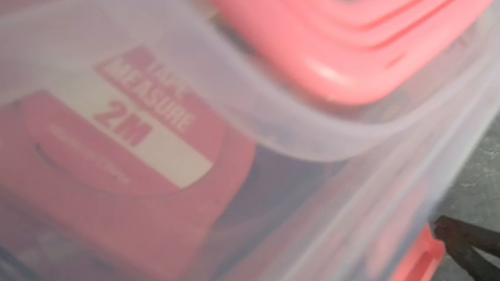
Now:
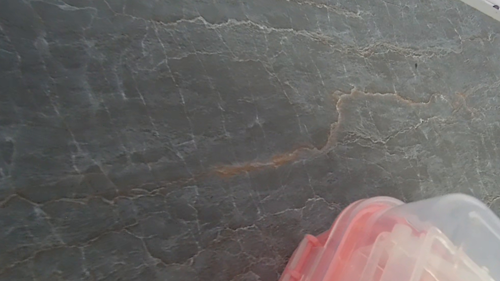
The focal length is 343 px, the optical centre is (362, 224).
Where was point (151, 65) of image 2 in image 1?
out of view
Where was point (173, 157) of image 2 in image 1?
out of view
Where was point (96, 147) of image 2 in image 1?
out of view
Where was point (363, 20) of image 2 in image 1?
out of view
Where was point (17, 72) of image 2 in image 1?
out of view
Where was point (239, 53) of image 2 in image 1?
out of view
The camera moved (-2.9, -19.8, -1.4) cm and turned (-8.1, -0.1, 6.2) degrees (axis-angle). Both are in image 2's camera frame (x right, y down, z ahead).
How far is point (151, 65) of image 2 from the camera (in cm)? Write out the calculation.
Same point in image 1: out of view, so can't triangulate
Depth: about 18.4 cm
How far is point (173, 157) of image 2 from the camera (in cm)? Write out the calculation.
Same point in image 1: out of view, so can't triangulate
Depth: about 18.2 cm
